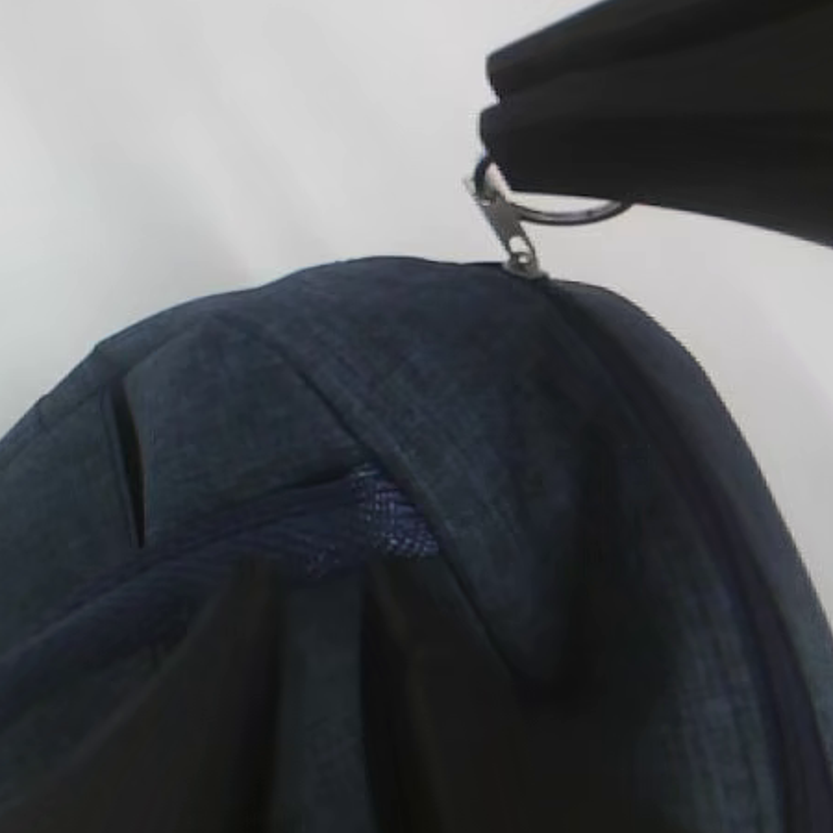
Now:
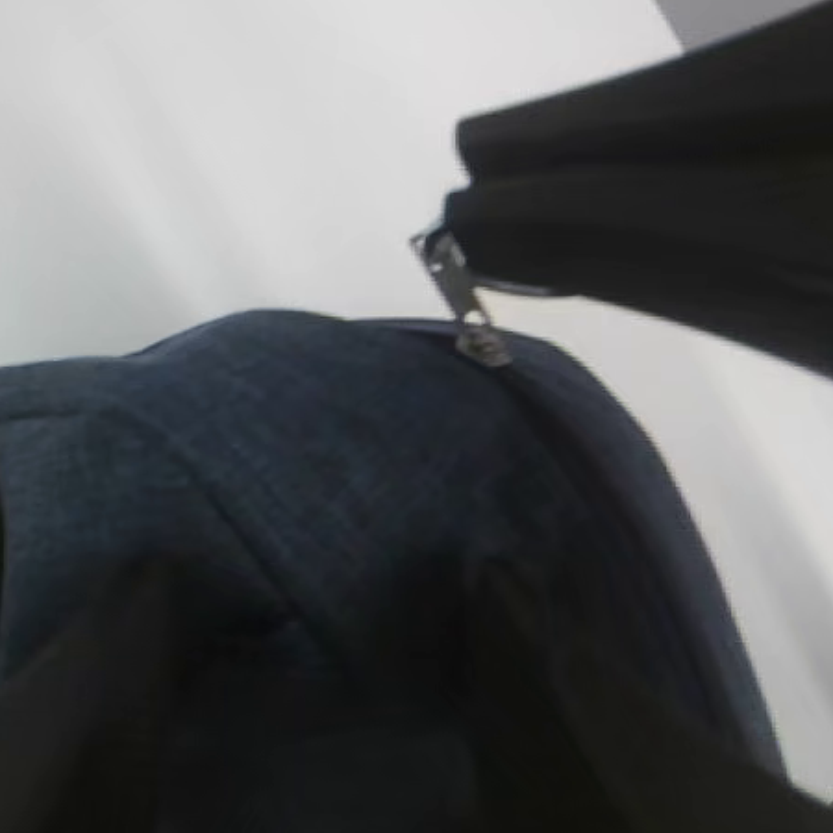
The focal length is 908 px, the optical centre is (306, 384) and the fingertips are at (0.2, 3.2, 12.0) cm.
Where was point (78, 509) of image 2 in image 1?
[199, 395]
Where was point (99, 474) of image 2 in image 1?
[213, 365]
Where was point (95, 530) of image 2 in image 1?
[212, 409]
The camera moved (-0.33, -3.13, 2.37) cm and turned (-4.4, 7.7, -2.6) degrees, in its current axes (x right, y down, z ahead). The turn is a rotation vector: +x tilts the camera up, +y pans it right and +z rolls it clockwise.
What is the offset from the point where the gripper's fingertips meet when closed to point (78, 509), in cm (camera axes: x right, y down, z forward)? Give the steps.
In image 1: (199, 395)
Lens distortion: small
With the camera's turn undone = (199, 395) rotated by (4.4, -7.7, 2.6) degrees = (73, 317)
Parallax in y = 317 − 509 = -192 px
Pixels from centre = 317 − 384 = -67 px
Depth = (focal length × move down − pixels from centre × move ahead) / parallax = (908 × (-3.13) − (-67) × 2.37) / (-192) = (-2842.04 − (-158.79)) / (-192) = -2683.25 / (-192) = 14.0 cm
Right of the camera = (x − centre x) × depth / focal length = (78 − 306) × 14.0 / 908 = -3.5 cm
Down from the camera = (y − centre y) × depth / focal length = (509 − 384) × 14.0 / 908 = 1.9 cm
From the fingertips = (right, down, depth) − fingertips = (-3.5, 1.9, 14.0) − (0.2, 3.2, 12.0) = (-3.7, -1.3, 2.0) cm
Would closing now pinch that exact spot? no
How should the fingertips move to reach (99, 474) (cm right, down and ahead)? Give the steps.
In image 1: (213, 365)
Lens distortion: small
With the camera's turn undone = (213, 365) rotated by (4.4, -7.7, 2.6) degrees = (89, 286)
Parallax in y = 286 − 474 = -188 px
Pixels from centre = 286 − 384 = -98 px
Depth = (focal length × move down − pixels from centre × move ahead) / parallax = (908 × (-3.13) − (-98) × 2.37) / (-188) = (-2842.04 − (-232.26)) / (-188) = -2609.78 / (-188) = 13.9 cm
Right of the camera = (x − centre x) × depth / focal length = (99 − 306) × 13.9 / 908 = -3.2 cm
Down from the camera = (y − centre y) × depth / focal length = (474 − 384) × 13.9 / 908 = 1.4 cm
From the fingertips = (right, down, depth) − fingertips = (-3.2, 1.4, 13.9) − (0.2, 3.2, 12.0) = (-3.4, -1.8, 1.9) cm
Would closing now pinch that exact spot? no
